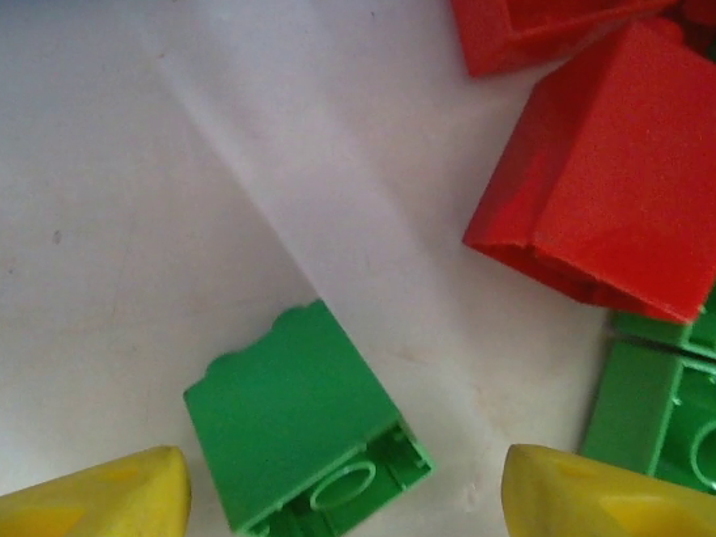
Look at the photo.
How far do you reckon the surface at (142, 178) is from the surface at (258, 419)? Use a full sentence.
Measured point to point, the surface at (142, 178) and the surface at (258, 419) are 53mm apart.
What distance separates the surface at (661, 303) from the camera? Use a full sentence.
The surface at (661, 303) sits 83mm from the camera.
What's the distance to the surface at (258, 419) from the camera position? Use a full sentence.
The scene depth at the surface at (258, 419) is 85mm.
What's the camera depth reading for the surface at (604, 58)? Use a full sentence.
The surface at (604, 58) is at a depth of 84mm.
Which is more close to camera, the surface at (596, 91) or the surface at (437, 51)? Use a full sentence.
Of the surface at (596, 91) and the surface at (437, 51), the camera is closer to the surface at (596, 91).
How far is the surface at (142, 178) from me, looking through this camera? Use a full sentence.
The scene depth at the surface at (142, 178) is 101mm.
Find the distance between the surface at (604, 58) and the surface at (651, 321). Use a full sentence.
distance from the surface at (604, 58) to the surface at (651, 321) is roughly 51mm
